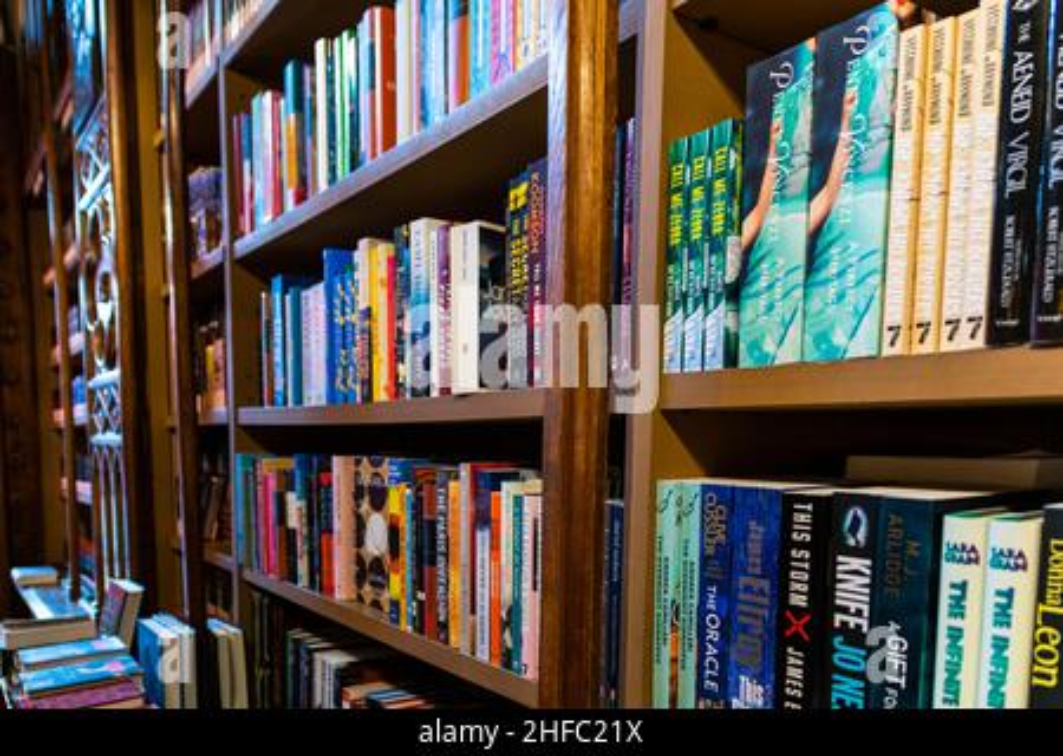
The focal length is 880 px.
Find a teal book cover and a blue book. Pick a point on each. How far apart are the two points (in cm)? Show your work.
Teal book cover: pixel (775, 206), depth ≈ 62.4 cm
Blue book: pixel (754, 596), depth ≈ 62.8 cm
Gap in the image plane ≈ 27.8 cm
Depth gap = 62.8 - 62.4 = 0.4 cm
Straight-line distance = √(gap in the image plane² + depth gap²) = √(27.8² + 0.4²) = 27.8 cm
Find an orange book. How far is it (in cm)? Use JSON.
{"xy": [497, 577], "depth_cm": 82.8}
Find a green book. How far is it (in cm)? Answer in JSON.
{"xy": [676, 256], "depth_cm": 68.0}
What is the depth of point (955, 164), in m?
0.539
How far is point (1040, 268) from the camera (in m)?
0.501
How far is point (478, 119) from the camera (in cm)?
81.5
